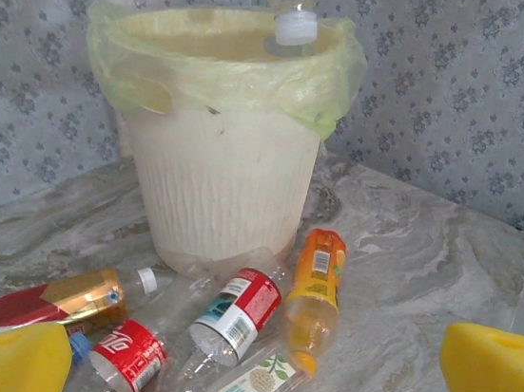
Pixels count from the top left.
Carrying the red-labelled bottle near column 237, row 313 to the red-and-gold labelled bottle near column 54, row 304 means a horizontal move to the left in the frame.
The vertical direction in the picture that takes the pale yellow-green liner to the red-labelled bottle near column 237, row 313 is down.
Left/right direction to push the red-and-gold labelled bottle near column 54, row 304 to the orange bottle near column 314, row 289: right.
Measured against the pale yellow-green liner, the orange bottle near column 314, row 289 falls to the right in the image.
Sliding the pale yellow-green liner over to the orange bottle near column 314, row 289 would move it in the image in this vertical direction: down.
